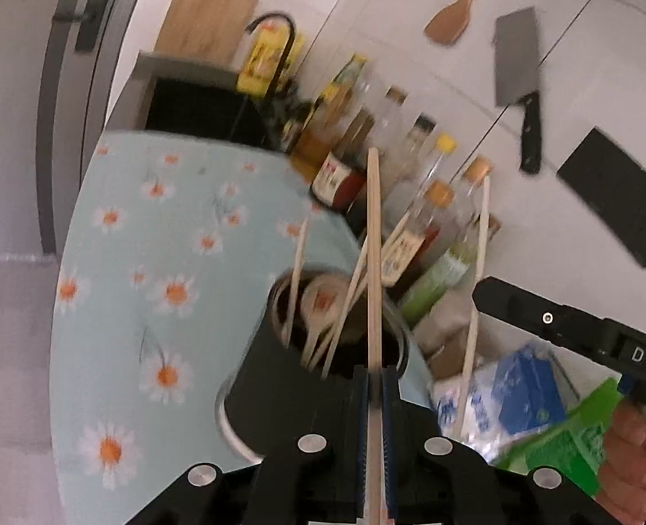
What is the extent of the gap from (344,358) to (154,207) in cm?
36.3

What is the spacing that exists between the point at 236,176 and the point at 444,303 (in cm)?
41.8

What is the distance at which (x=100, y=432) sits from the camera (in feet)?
0.775

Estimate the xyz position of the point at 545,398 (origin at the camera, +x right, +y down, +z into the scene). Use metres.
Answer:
(0.255, 0.157, 0.326)

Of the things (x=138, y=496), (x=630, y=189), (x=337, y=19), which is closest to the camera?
(x=138, y=496)

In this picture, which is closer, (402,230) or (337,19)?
(402,230)

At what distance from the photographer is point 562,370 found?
33.7 centimetres

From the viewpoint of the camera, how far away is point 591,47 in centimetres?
31.0

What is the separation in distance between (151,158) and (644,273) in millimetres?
741

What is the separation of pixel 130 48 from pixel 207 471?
1160 millimetres

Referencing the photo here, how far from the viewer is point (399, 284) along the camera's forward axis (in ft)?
1.739

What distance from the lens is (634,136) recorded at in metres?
0.277

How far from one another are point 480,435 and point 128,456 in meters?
0.394

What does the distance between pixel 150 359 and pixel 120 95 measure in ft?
2.287

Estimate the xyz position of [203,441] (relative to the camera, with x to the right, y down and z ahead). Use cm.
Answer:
(-11.4, 15.7, 27.7)

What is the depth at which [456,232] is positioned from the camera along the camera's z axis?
462 millimetres

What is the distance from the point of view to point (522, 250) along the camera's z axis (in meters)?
0.418

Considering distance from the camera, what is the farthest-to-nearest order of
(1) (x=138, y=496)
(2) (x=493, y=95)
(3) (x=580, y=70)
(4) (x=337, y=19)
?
(4) (x=337, y=19)
(2) (x=493, y=95)
(3) (x=580, y=70)
(1) (x=138, y=496)

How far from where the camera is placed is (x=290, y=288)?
24.4cm

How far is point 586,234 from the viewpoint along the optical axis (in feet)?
1.119

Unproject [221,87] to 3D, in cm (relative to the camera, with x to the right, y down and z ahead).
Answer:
(-32.0, -52.3, 93.4)

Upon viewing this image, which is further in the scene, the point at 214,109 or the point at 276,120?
the point at 214,109

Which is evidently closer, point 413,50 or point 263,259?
point 263,259
